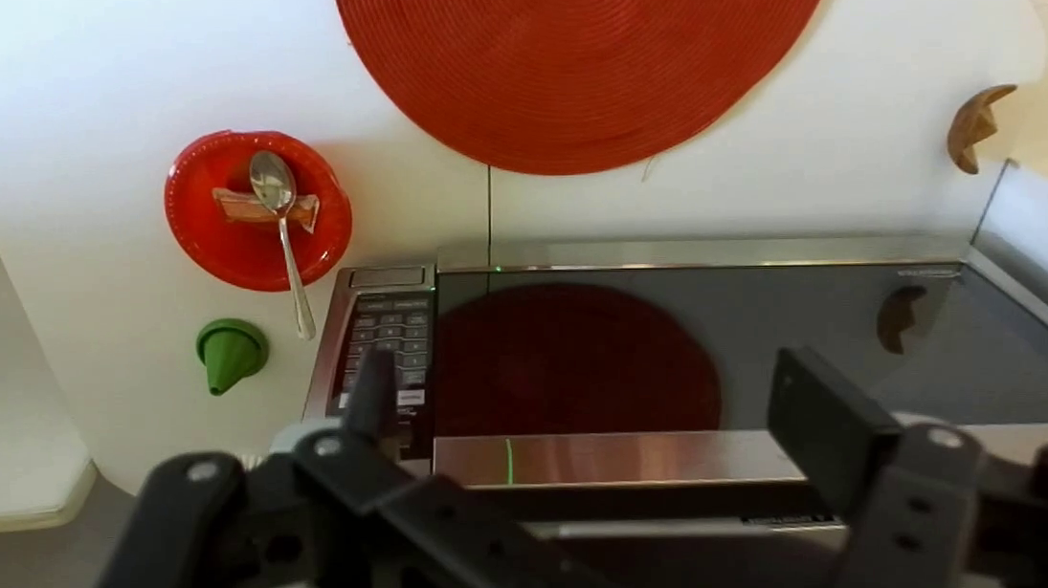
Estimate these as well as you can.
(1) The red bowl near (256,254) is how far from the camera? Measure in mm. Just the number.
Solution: 618
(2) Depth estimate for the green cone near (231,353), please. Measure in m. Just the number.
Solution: 0.673
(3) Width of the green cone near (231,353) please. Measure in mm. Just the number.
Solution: 66
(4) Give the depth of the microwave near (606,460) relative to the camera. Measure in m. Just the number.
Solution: 0.401
